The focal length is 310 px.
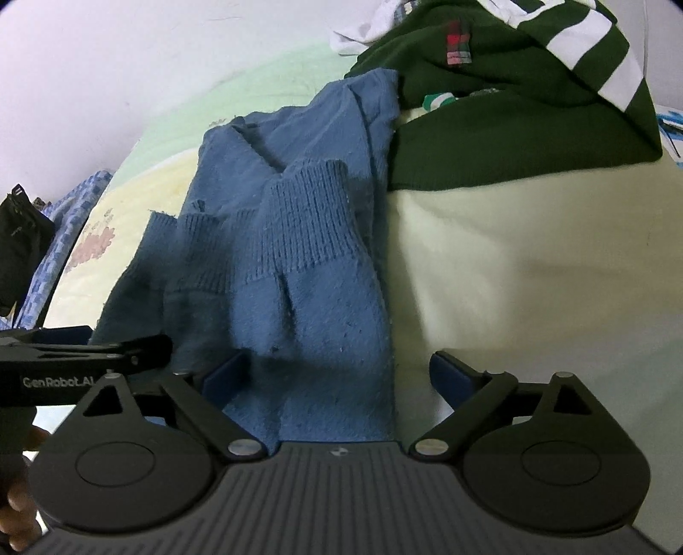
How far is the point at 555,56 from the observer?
19.3cm

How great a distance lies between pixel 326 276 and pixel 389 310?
0.171 ft

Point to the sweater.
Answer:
(307, 307)

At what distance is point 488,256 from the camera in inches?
6.84

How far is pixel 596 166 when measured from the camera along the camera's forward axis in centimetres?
18.4

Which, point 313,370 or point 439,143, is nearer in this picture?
point 313,370

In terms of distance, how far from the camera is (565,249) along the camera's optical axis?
16.1 centimetres

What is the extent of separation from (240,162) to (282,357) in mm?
180

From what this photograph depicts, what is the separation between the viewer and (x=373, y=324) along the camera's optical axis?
13.2 centimetres

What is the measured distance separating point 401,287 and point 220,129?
247 millimetres

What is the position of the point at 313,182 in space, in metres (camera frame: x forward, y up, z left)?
(0.150, 0.046, 0.014)

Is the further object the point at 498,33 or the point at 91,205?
the point at 91,205

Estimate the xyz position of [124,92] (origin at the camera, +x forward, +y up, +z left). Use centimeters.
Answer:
(44.5, 36.7, 43.6)

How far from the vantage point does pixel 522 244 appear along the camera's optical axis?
0.562ft

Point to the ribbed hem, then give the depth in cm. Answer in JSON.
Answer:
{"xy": [307, 222], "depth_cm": 14.6}

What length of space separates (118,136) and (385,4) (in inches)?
23.32

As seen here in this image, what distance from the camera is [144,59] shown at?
15.79 inches

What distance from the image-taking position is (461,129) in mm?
223

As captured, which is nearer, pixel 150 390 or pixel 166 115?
pixel 150 390
